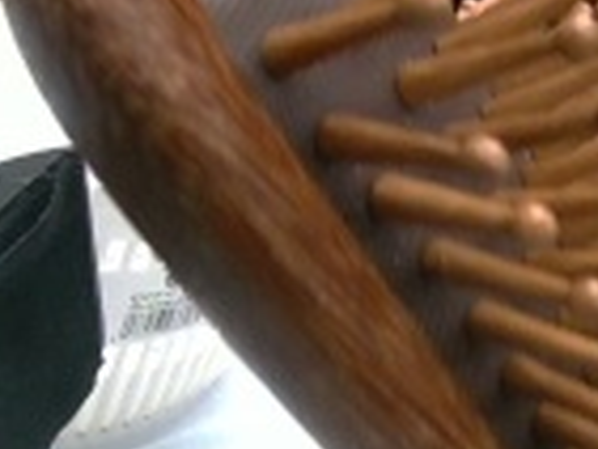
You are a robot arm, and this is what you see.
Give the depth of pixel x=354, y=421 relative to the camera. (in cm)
Roughly 7.0 cm.
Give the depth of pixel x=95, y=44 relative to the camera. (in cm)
Roughly 6.3 cm.
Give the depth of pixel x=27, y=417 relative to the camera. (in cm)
Roughly 8.5 cm.
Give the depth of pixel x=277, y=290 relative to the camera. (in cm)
Roughly 6.6 cm.
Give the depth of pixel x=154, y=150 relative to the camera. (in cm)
Roughly 6.4 cm.
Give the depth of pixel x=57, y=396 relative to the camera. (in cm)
Roughly 9.0 cm.
